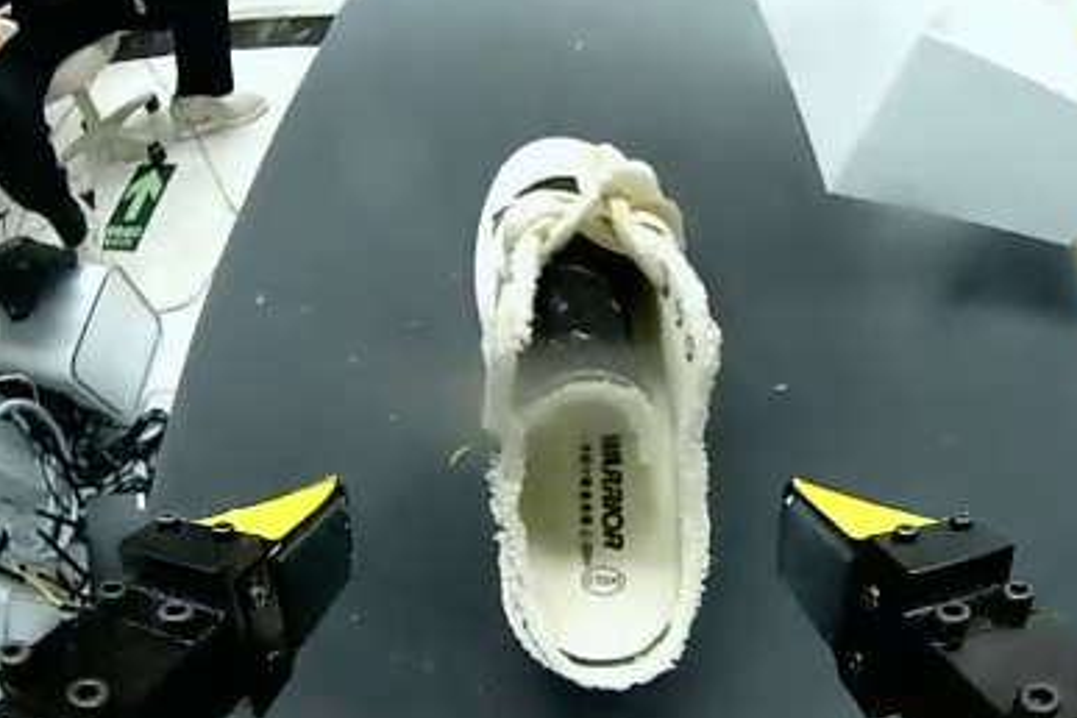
Prompt: Not the length, the width: how wide is the shoe near (602, 338)?
Response: ~72 millimetres

